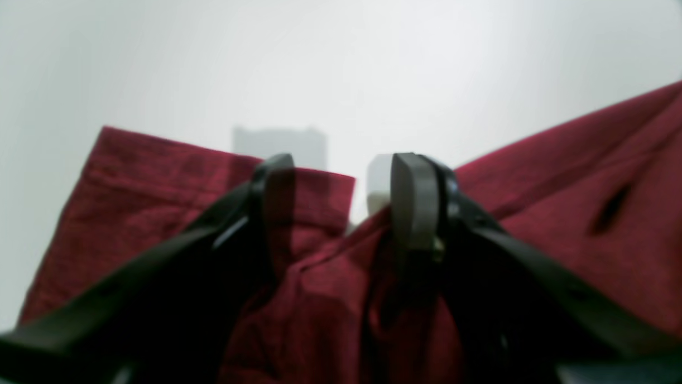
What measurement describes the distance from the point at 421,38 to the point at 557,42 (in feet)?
0.222

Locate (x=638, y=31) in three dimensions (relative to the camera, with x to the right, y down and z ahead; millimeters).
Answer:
(151, -81, 146)

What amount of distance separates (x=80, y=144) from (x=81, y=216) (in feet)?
0.101

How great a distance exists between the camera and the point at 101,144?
0.431 ft

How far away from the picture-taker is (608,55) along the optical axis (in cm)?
14.4

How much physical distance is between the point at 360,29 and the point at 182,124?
0.091 metres

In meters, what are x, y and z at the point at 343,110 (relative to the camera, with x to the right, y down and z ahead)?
(0.001, -0.037, 0.137)

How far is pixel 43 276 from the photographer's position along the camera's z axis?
123mm

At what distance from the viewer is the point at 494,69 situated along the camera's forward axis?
0.142 metres

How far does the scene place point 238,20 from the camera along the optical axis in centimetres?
14.1

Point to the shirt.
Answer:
(575,216)

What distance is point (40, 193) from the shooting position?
12.7cm

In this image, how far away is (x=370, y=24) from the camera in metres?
0.143

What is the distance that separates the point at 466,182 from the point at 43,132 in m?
0.184

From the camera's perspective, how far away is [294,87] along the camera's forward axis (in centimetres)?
13.8
